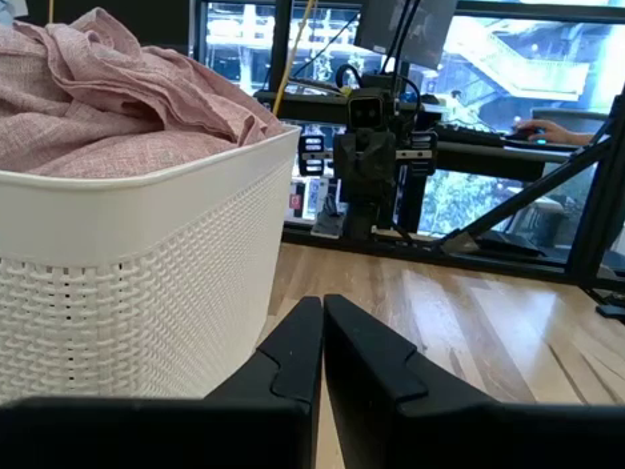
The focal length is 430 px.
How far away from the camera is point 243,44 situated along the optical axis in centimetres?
290.9

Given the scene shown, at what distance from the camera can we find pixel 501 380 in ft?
1.421

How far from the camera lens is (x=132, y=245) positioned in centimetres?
12.8

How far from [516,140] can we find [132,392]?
107.9 cm

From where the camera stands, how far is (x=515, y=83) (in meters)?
2.960

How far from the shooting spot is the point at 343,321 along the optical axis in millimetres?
87

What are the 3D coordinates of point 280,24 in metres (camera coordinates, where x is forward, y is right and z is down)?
(1.204, -0.091, -0.585)

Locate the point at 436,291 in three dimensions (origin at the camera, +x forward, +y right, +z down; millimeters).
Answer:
(630, 174, 81)

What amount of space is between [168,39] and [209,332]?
2.863 meters

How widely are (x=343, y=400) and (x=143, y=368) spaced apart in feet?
0.317

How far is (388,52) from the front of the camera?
1.039 metres

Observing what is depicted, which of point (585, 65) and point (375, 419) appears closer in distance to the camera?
point (375, 419)

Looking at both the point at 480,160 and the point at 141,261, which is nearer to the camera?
the point at 141,261

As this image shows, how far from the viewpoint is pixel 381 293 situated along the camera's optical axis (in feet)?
1.963

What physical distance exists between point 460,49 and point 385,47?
89.86 inches

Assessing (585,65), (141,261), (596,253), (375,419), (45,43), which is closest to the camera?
(375,419)

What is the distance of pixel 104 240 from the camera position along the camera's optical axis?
12.0 centimetres

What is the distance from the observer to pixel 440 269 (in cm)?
71.0

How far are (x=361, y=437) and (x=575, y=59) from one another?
336.5cm

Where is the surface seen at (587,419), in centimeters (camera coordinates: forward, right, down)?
(3.5, 2.1, 1.4)

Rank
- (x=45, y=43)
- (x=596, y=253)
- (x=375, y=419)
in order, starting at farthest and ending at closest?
(x=596, y=253), (x=45, y=43), (x=375, y=419)

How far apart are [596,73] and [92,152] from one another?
130.25 inches

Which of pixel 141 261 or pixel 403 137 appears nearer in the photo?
pixel 141 261
